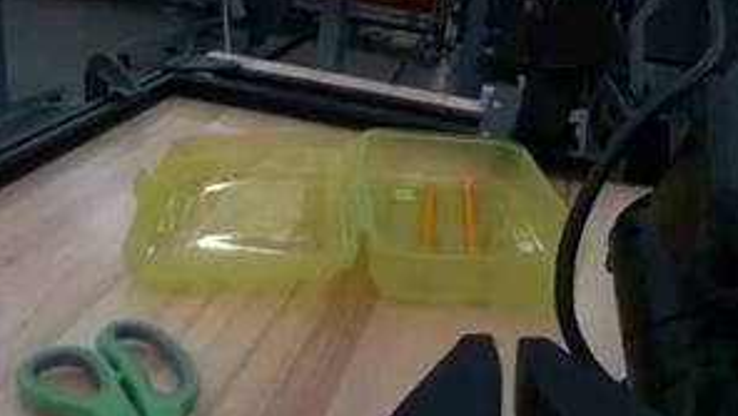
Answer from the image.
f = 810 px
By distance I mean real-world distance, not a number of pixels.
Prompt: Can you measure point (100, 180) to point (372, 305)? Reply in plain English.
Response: 246mm or so.

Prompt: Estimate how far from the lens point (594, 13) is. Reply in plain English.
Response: I'd say 603mm.

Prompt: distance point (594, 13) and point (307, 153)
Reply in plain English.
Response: I'd say 248mm.

